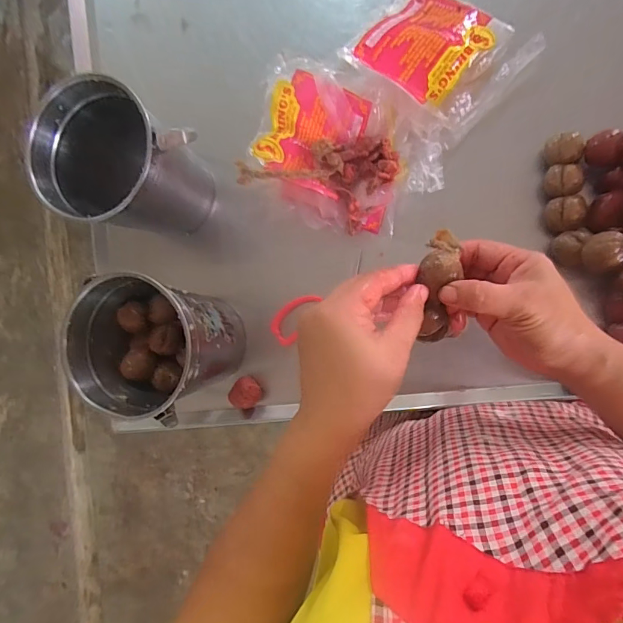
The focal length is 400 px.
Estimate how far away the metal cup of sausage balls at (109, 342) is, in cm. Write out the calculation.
Edge pixels: (62, 348), (245, 348)
Actual size ≈ 19.3 cm
Size in pixels = 245 - 62 = 183 px
Depth = focal length * actual size / size in pixels = 400 * 19.3 / 183 = 42.2 cm
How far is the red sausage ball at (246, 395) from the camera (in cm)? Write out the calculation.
Edge pixels: (258, 380), (233, 407)
Actual size ≈ 4.4 cm
Size in pixels = sqrt((258 - 233)^2 + (407 - 380)^2) = 37 px
Depth = focal length * actual size / size in pixels = 400 * 4.4 / 37 = 47.6 cm
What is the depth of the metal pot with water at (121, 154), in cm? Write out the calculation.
Edge pixels: (28, 175), (212, 176)
Actual size ≈ 19.8 cm
Size in pixels = sqrt((212 - 28)^2 + (176 - 175)^2) = 184 px
Depth = focal length * actual size / size in pixels = 400 * 19.8 / 184 = 43.0 cm
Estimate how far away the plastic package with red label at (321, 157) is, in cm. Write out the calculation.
Edge pixels: (267, 114), (403, 174)
Actual size ≈ 15.8 cm
Size in pixels = sqrt((403 - 267)^2 + (174 - 114)^2) = 149 px
Depth = focal length * actual size / size in pixels = 400 * 15.8 / 149 = 42.4 cm
